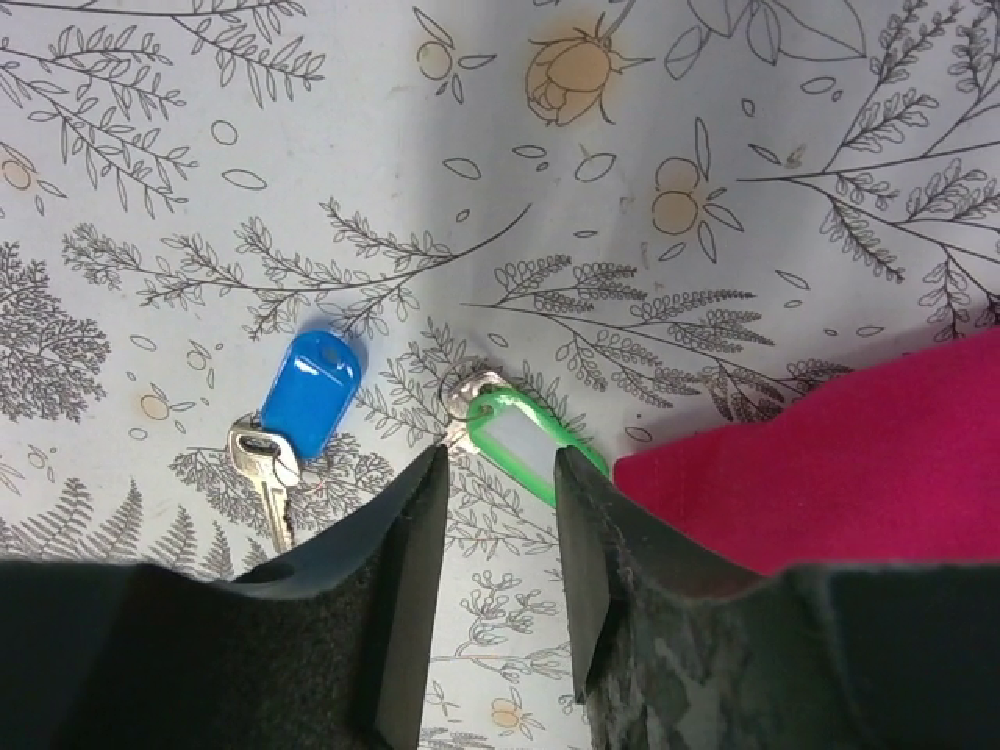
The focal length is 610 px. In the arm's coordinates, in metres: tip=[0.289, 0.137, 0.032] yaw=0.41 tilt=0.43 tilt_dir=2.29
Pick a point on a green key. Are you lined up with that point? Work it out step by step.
Green key: at (528, 444)
Spot straight below the gripper: (516, 409)
Offset right in the image ≈ 0.004 m
Offset up in the image ≈ -0.011 m
Image right, in the arm's axes = (cos(yaw), sin(yaw)) = (cos(0.41), sin(0.41)) = (0.917, 0.399)
Image up, in the arm's axes = (-sin(yaw), cos(yaw)) = (-0.399, 0.917)
Move = offset right × image right + offset up × image up = 0.004 × (0.917, 0.399) + (-0.011) × (-0.399, 0.917) = (0.008, -0.008) m
Goal = tip + move = (0.289, 0.137) + (0.008, -0.008) = (0.297, 0.129) m
Length of the move = √(0.008² + (-0.008)²) = 0.011 m
Lined up (within 0.02 m)? 0.011 < 0.02, so yes
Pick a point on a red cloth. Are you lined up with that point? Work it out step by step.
Red cloth: at (827, 453)
Spot straight below the gripper: (516, 409)
Offset right in the image ≈ 0.077 m
Offset up in the image ≈ 0.004 m
Image right, in the arm's axes = (cos(yaw), sin(yaw)) = (cos(0.41), sin(0.41)) = (0.917, 0.399)
Image up, in the arm's axes = (-sin(yaw), cos(yaw)) = (-0.399, 0.917)
Move = offset right × image right + offset up × image up = 0.077 × (0.917, 0.399) + 0.004 × (-0.399, 0.917) = (0.069, 0.034) m
Goal = tip + move = (0.289, 0.137) + (0.069, 0.034) = (0.358, 0.171) m
Length of the move = √(0.069² + 0.034²) = 0.077 m
Lined up (within 0.02 m)? 0.077 ≥ 0.02, so no
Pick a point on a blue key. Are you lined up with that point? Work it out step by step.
Blue key: at (311, 394)
Spot straight below the gripper: (516, 409)
Offset right in the image ≈ -0.057 m
Offset up in the image ≈ 0.004 m
Image right, in the arm's axes = (cos(yaw), sin(yaw)) = (cos(0.41), sin(0.41)) = (0.917, 0.399)
Image up, in the arm's axes = (-sin(yaw), cos(yaw)) = (-0.399, 0.917)
Move = offset right × image right + offset up × image up = -0.057 × (0.917, 0.399) + 0.004 × (-0.399, 0.917) = (-0.054, -0.019) m
Goal = tip + move = (0.289, 0.137) + (-0.054, -0.019) = (0.235, 0.118) m
Length of the move = √((-0.054)² + (-0.019)²) = 0.057 m
Lined up (within 0.02 m)? 0.057 ≥ 0.02, so no
